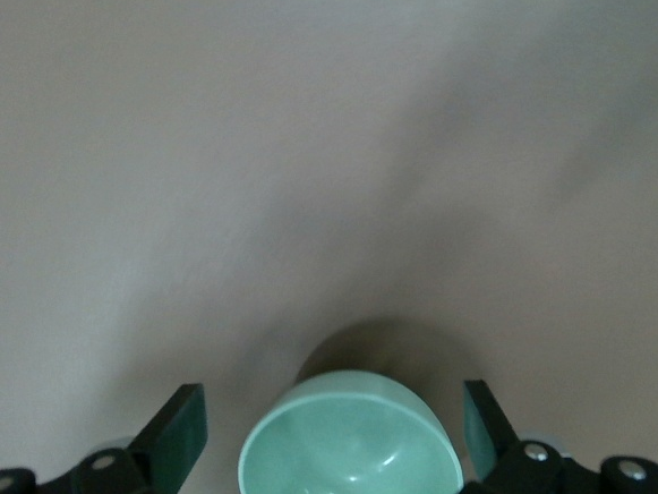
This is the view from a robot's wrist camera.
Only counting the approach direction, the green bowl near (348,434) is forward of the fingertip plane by 4.3 in.
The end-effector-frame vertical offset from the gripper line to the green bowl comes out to 3.5 in down.
